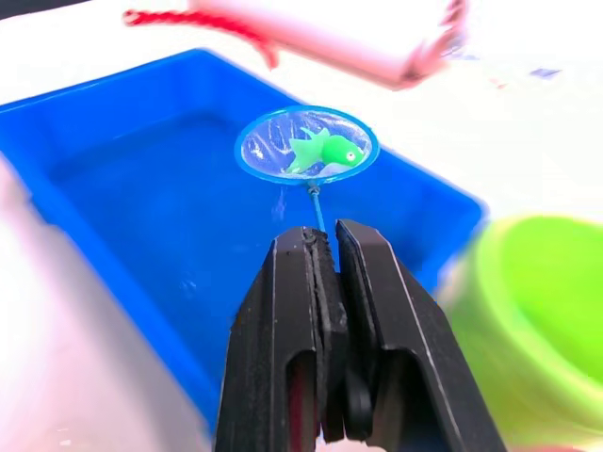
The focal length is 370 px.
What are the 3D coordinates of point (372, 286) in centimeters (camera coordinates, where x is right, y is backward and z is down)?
(1.3, -6.5, 1.1)

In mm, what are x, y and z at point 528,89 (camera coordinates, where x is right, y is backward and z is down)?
(339, -544, -199)

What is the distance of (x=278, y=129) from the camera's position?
21.1cm

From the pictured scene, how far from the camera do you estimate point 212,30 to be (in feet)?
1.952

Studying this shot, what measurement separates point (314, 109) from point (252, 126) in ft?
0.128

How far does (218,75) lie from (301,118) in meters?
0.181

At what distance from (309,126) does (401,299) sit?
16.2 cm

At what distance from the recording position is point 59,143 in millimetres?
297

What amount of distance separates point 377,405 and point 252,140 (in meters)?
0.170

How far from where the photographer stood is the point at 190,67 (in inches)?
13.40

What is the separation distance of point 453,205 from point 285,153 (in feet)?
0.377

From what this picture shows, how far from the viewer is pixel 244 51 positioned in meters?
0.547

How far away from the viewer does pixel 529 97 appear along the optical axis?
536mm

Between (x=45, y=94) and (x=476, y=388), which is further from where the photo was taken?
(x=45, y=94)

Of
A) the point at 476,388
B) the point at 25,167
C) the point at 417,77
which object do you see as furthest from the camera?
the point at 417,77

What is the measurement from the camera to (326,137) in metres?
0.206

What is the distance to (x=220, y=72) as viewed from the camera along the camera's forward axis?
1.160 ft

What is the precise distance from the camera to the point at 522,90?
0.546 m

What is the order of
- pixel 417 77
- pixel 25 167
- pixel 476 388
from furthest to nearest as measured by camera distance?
pixel 417 77, pixel 25 167, pixel 476 388

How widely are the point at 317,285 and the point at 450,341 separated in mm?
24

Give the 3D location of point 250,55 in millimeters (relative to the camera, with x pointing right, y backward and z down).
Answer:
(-74, -540, -248)

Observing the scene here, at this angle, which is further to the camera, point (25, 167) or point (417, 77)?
point (417, 77)
